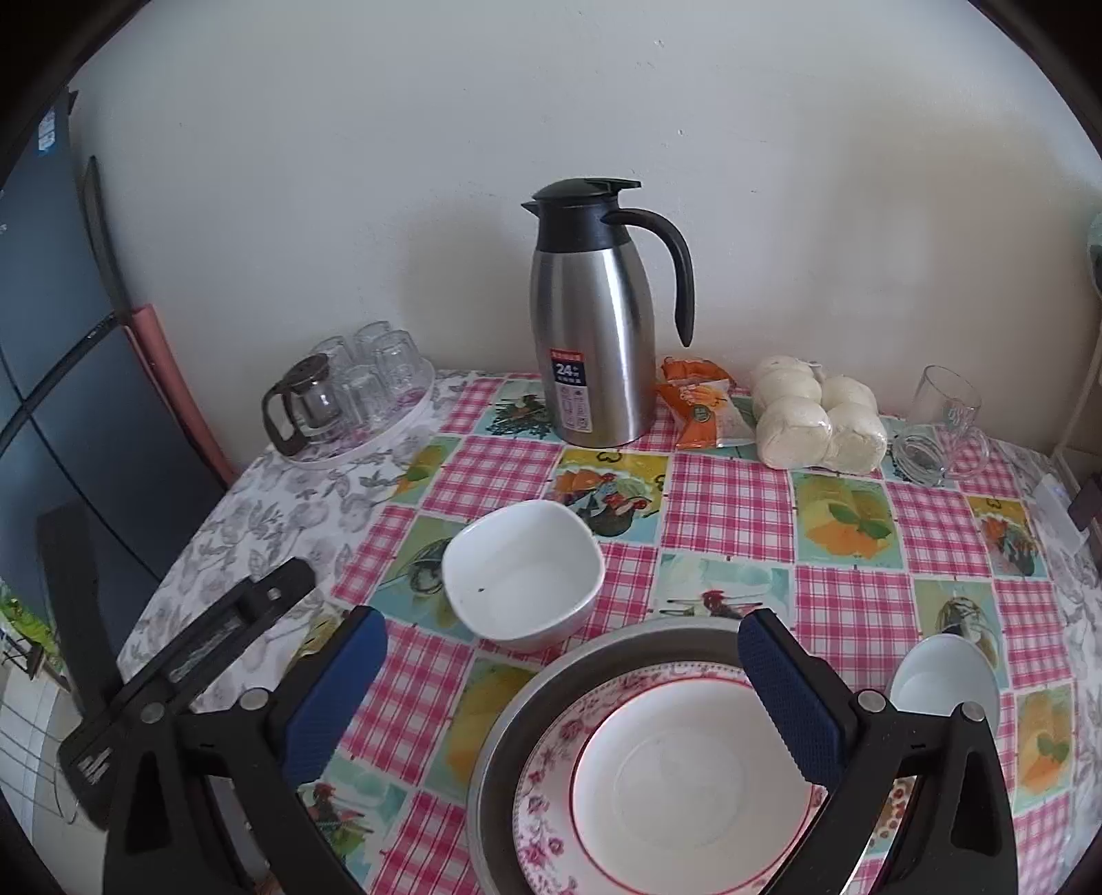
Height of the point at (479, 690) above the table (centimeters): 0.0
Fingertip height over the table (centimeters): 18.4
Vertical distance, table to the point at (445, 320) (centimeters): 7.9
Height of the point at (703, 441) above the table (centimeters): 1.7
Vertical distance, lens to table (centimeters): 30.1
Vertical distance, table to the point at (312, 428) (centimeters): 2.9
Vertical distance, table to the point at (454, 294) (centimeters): 12.0
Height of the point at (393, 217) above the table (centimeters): 26.0
